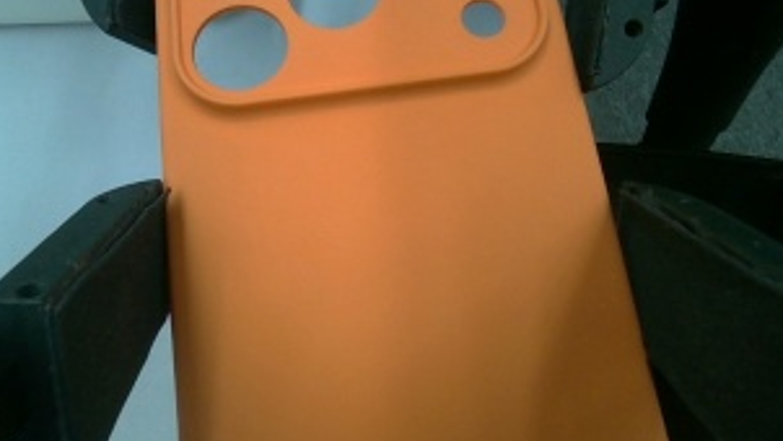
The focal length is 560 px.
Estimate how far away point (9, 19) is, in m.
0.28
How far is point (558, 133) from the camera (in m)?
0.09
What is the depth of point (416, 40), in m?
0.09
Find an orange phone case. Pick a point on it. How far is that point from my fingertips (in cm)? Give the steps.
Where the fingertips would meet: at (377, 216), depth ≈ 11.4 cm
Orange phone case: at (410, 354), depth ≈ 8.1 cm
Forward = object depth − fingertip depth = 8.1 − 11.4 = -3.3 cm
Right of the fingertips ≈ 0.2 cm
Down from the fingertips ≈ 1.8 cm
Distance = √(forward² + right² + down²) = √((-3.3)² + 0.2² + 1.8²) = 3.8 cm
